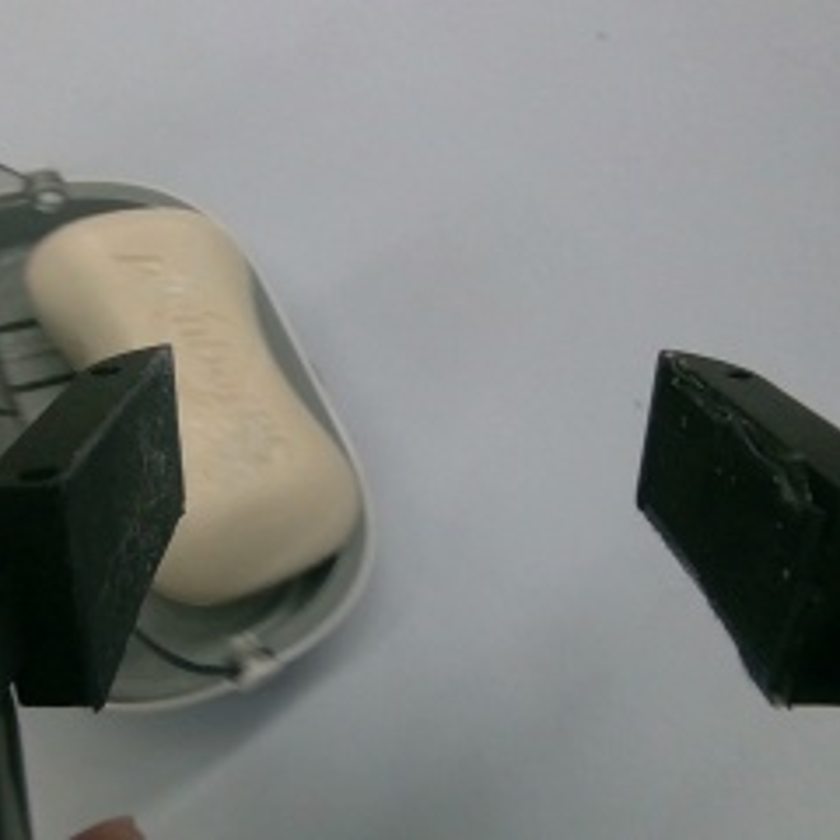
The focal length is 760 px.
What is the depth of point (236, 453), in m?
0.161
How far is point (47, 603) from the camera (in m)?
0.075
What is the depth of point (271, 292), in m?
0.227
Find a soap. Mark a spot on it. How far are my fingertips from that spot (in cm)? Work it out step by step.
Where the fingertips would meet: pixel (397, 387), depth ~ 10.8 cm
Soap: pixel (138, 281), depth ~ 17.4 cm
Forward = object depth - fingertip depth = 17.4 - 10.8 = 6.6 cm
Right of the fingertips ~ -5.7 cm
Down from the fingertips ~ -2.7 cm
Distance = sqrt(forward**2 + right**2 + down**2) = sqrt(6.6**2 + (-5.7)**2 + (-2.7)**2) = 9.1 cm
